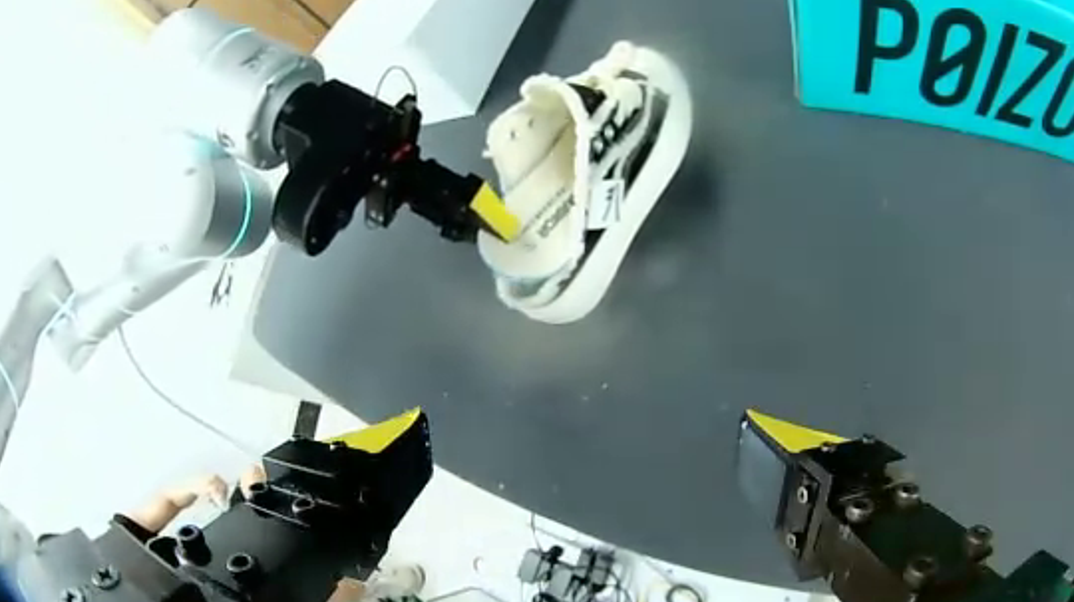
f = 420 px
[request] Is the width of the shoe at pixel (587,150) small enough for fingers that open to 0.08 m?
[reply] No.
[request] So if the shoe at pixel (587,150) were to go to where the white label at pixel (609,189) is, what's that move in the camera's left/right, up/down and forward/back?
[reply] Right: 0.015 m, down: 0.020 m, forward: 0.032 m.
